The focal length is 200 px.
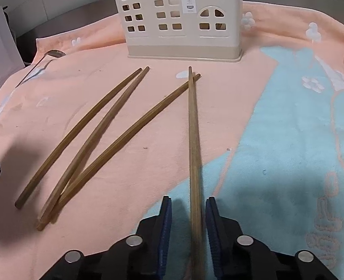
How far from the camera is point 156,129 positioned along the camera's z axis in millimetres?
186

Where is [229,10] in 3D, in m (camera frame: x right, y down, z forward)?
(0.070, -0.169, 0.215)

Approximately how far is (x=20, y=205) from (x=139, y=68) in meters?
0.232

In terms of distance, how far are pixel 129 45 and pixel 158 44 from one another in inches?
2.35

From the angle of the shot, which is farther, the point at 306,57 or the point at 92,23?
the point at 92,23

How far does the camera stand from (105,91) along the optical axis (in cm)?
25.4

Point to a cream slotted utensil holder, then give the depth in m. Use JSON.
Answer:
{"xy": [183, 24], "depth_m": 0.250}

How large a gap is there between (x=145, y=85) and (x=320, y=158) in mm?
209

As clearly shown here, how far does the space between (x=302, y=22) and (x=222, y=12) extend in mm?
216

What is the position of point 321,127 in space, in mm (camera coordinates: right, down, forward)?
(142, -14, 155)

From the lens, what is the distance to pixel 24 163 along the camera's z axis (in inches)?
7.34

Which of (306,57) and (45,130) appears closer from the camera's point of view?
(45,130)

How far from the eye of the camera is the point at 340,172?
11.8 centimetres

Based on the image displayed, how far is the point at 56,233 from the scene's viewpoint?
0.408 feet

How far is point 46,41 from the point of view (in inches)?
17.81

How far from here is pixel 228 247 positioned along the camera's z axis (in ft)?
0.232

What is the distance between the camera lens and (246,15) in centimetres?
32.6

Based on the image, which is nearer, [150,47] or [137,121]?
[137,121]
